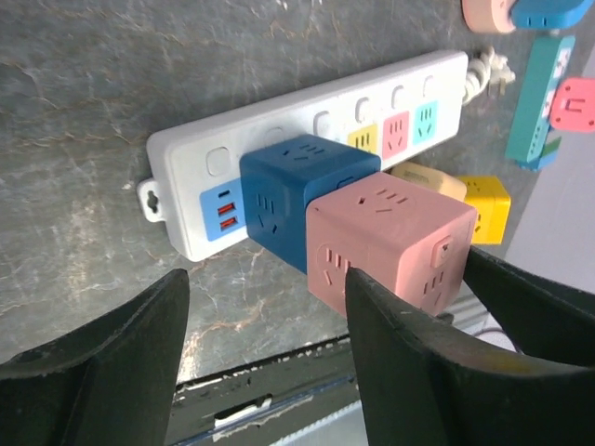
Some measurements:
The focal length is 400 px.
Estimate the left/right move needed to align the gripper with the blue cube socket at pixel (295,171). (Unit: millimetres)
right 15
Camera distance of the white power strip (millimetres)?
289
If the gripper were to line up with the white power strip, would it shift left or right?
right
Left of the end effector or right of it, where's the yellow cube at pixel (486,199)?
right
